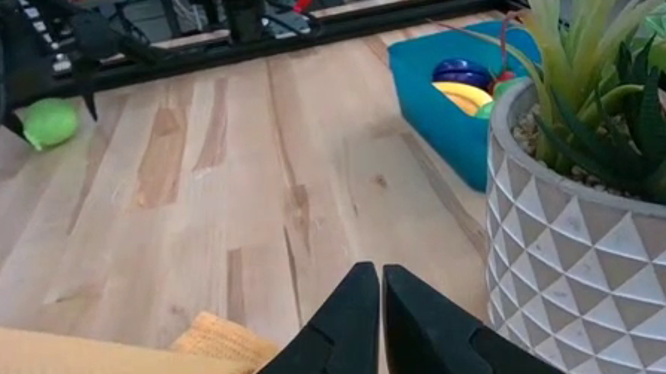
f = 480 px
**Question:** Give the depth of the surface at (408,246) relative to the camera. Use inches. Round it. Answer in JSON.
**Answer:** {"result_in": 13}

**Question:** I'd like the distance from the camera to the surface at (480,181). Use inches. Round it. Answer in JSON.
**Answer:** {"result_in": 14}

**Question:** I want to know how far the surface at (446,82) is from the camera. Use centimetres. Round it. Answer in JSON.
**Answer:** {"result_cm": 45}

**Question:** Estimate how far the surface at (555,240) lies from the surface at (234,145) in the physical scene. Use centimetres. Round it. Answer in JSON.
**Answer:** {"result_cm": 37}

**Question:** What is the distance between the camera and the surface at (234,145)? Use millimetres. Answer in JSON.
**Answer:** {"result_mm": 496}

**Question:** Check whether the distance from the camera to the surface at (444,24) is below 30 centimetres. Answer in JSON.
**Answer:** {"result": false}

